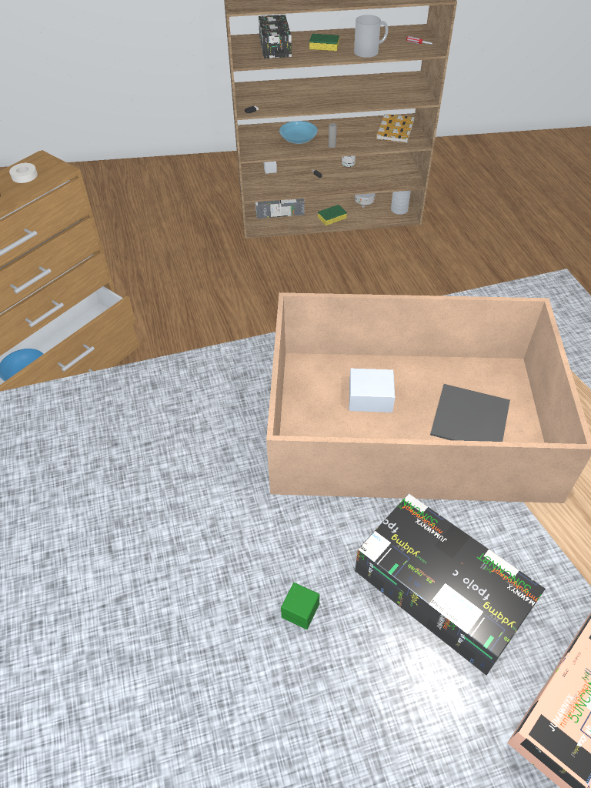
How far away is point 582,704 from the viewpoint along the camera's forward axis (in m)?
0.657

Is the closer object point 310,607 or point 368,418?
point 310,607

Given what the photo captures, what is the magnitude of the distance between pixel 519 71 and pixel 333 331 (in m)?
2.545

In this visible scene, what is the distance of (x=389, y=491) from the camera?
851 millimetres

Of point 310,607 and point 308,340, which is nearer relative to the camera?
point 310,607

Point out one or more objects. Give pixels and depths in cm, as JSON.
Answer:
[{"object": "box", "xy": [372, 390], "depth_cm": 93.1}, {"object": "block", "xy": [300, 606], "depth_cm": 73.8}]

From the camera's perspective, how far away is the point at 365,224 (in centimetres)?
268.5

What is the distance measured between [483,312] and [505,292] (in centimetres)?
20.2

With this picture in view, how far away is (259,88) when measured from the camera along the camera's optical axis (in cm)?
239.9

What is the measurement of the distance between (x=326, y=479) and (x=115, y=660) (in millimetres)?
321

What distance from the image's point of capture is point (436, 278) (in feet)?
8.125

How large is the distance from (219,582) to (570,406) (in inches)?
18.95

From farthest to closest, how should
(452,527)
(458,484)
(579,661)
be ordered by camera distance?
1. (458,484)
2. (452,527)
3. (579,661)

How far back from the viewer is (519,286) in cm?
113.0

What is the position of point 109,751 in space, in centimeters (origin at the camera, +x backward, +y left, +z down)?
(-67.5, 18.9, 36.4)

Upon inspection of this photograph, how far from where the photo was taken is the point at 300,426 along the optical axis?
0.936m

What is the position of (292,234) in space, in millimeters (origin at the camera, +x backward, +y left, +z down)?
(-2654, 14, -640)

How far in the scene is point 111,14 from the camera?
2581 millimetres
